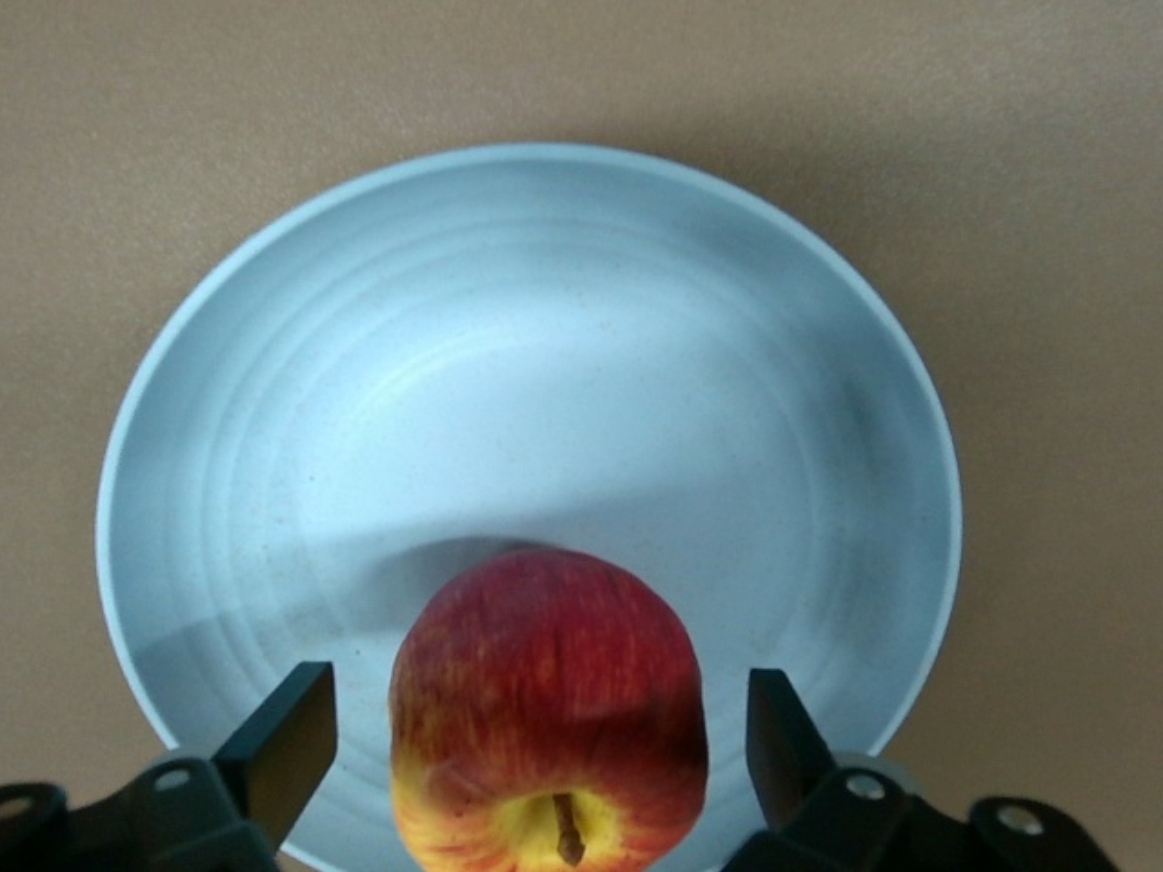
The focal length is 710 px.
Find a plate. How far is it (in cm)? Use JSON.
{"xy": [491, 349], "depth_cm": 16.5}
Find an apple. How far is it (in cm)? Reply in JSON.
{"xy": [547, 685], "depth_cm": 13.1}
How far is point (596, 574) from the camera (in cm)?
15.6
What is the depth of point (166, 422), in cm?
15.1
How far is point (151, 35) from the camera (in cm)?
14.6
